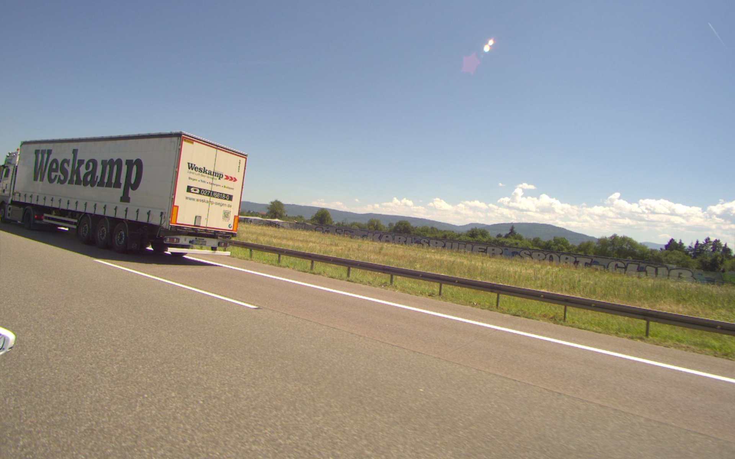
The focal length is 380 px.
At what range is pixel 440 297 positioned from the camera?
1273 cm

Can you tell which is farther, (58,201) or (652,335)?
(58,201)

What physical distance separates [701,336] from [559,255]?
4312 centimetres

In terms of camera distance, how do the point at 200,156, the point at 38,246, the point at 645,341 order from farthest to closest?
the point at 38,246 > the point at 200,156 > the point at 645,341

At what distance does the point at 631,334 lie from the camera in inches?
468

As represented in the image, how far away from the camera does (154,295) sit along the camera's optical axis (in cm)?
706

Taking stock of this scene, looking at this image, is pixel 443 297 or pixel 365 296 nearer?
pixel 365 296

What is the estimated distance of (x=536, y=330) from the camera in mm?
9119

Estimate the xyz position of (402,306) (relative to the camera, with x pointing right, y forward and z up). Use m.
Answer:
(0.92, 10.40, -1.77)

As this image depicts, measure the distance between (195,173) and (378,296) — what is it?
21.0 feet

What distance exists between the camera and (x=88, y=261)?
33.5 ft

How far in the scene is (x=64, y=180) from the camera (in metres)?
15.8

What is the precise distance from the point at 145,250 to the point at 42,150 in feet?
32.9

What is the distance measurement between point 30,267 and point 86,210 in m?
7.29

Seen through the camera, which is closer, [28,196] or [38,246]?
[38,246]

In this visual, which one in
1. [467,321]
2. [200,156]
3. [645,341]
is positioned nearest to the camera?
[467,321]

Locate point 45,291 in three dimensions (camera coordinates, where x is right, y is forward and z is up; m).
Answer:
(-5.41, 6.31, -0.84)

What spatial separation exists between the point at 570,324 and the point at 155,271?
37.4 feet

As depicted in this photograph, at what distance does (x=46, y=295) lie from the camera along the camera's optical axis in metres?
6.02

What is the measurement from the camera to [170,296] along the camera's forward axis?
7246 mm

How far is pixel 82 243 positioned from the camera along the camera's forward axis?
14.8 metres

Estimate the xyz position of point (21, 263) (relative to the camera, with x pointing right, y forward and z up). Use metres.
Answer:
(-7.81, 8.49, -0.52)

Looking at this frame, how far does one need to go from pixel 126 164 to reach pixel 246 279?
6.37m
